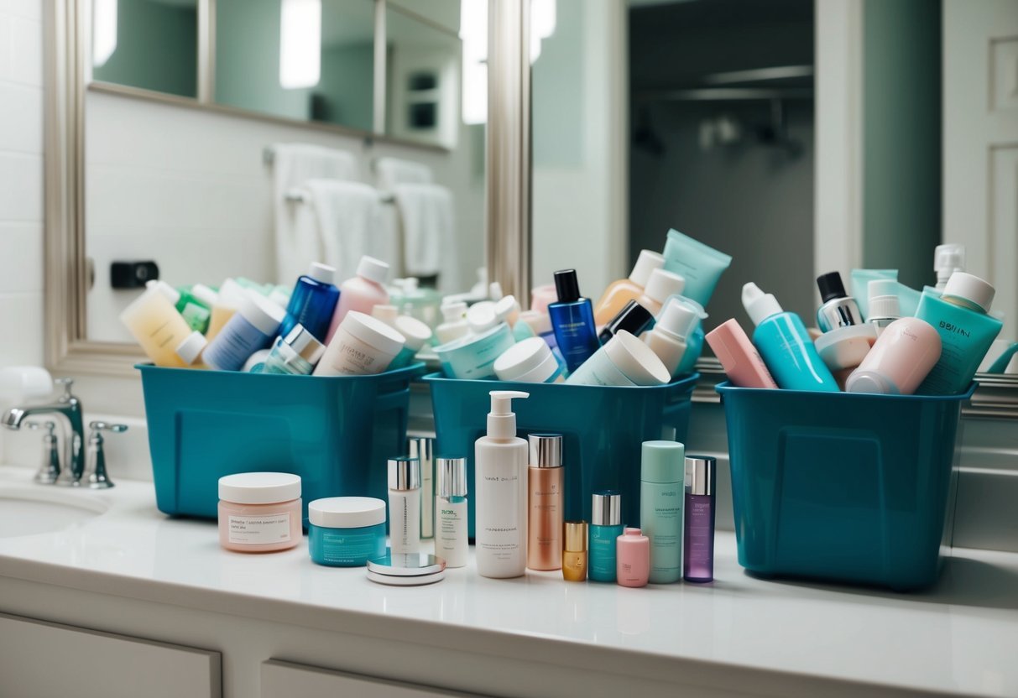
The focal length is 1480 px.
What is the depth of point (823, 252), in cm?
161.9
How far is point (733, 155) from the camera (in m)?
1.69
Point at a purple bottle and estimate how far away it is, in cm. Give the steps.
Location: (698, 519)
Edge pixels: (697, 581), (701, 455)
Apparent size = sqrt((701 - 697)**2 + (581 - 455)**2) = 126 px
True size ~ 11.9 cm
Distance from the camera = focal length * true size / apparent size = 1480 * 11.9 / 126 = 139.8 cm
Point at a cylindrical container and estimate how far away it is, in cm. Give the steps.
Location: (663, 507)
Edge pixels: (660, 440), (665, 583)
Apparent size = sqrt((665 - 660)**2 + (583 - 440)**2) = 143 px
True size ~ 13.6 cm
Distance from the camera = focal length * true size / apparent size = 1480 * 13.6 / 143 = 140.8 cm
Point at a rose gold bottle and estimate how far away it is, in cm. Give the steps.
Location: (545, 502)
Edge pixels: (544, 569), (545, 434)
Apparent size = sqrt((545 - 544)**2 + (569 - 434)**2) = 135 px
True size ~ 13.2 cm
Distance from the camera = focal length * true size / apparent size = 1480 * 13.2 / 135 = 144.7 cm
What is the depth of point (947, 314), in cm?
137.0
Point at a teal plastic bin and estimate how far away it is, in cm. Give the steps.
Location: (272, 430)
Edge pixels: (149, 436), (406, 422)
Apparent size = sqrt((406 - 149)**2 + (436 - 422)**2) = 257 px
True size ~ 28.2 cm
Distance from the camera = focal length * true size / apparent size = 1480 * 28.2 / 257 = 162.4 cm
